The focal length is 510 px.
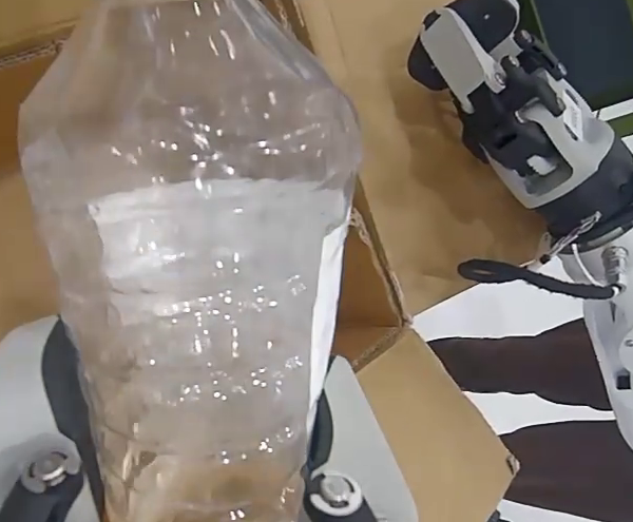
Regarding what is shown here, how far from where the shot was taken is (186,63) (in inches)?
3.18

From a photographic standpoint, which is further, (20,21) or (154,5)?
(20,21)

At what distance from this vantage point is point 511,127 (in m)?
0.312

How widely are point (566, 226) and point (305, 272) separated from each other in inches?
11.51

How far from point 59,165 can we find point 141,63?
2.0 centimetres

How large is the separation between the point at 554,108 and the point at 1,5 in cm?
27.7

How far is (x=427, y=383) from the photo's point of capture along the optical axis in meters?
0.351

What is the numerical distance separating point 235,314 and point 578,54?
124.6 centimetres

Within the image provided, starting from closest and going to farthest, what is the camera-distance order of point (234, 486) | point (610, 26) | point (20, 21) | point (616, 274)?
point (234, 486) → point (20, 21) → point (616, 274) → point (610, 26)

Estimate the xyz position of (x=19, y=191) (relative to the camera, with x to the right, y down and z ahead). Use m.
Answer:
(-0.219, -0.057, 0.356)

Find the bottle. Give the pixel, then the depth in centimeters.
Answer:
(186, 312), 8.3 centimeters

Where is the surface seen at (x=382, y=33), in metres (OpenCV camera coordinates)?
(0.038, -0.139, 0.359)

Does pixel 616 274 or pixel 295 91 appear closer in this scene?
pixel 295 91

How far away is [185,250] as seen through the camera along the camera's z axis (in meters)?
0.080

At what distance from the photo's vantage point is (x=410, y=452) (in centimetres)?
31.4

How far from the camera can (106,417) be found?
3.50 inches

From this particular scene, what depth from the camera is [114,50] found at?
8.0cm

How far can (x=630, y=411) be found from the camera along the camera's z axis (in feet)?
1.358
